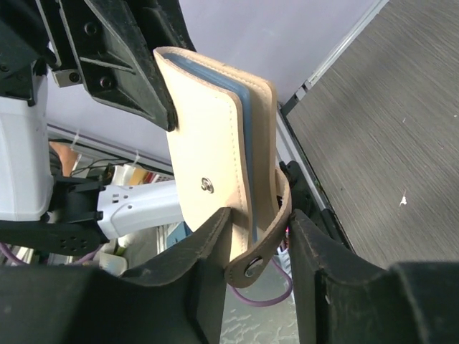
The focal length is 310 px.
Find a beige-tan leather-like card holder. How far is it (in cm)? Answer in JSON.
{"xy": [221, 141], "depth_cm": 12.3}
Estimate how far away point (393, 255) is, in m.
0.404
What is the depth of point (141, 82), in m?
0.151
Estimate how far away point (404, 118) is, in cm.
45.2
